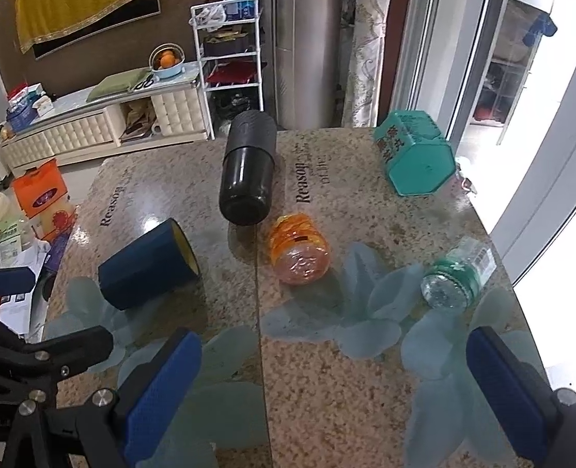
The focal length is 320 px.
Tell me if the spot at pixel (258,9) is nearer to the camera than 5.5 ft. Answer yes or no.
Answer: yes
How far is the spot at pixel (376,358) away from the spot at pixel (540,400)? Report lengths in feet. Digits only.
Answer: 0.9
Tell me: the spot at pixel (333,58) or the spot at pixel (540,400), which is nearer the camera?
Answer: spot at pixel (540,400)
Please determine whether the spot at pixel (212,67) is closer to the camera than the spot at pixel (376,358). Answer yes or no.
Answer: no
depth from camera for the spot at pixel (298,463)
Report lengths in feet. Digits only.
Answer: 0.8
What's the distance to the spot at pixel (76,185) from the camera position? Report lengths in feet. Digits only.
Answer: 5.7
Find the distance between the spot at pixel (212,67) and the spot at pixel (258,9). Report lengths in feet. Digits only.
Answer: 1.7
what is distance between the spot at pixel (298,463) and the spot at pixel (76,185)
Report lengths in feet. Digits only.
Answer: 6.9
